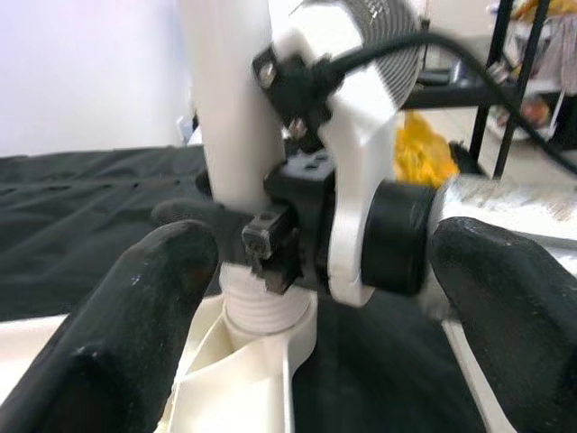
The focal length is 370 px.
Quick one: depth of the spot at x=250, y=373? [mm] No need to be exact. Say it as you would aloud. One hundred seventy-seven millimetres.
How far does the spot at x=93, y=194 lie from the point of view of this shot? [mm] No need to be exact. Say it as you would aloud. Three hundred eighty-one millimetres.
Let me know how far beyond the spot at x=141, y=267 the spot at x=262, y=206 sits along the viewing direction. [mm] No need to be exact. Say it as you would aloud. Eighty-seven millimetres.
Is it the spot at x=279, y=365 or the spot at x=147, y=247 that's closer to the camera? The spot at x=147, y=247.
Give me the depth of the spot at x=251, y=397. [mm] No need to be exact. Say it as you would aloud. One hundred seventy millimetres.
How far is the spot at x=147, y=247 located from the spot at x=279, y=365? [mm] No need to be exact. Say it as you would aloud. One hundred twenty-three millimetres.
